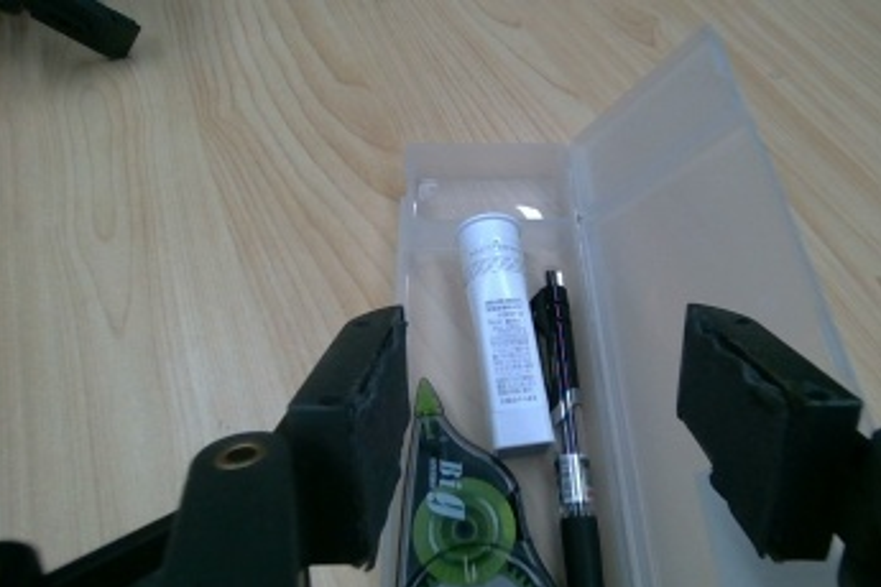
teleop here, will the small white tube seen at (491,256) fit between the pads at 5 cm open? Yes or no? Yes
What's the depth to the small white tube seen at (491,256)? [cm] Roughly 21.1 cm
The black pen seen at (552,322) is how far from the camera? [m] Roughly 0.210 m
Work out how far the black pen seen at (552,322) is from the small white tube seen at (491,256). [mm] Roughly 34 mm
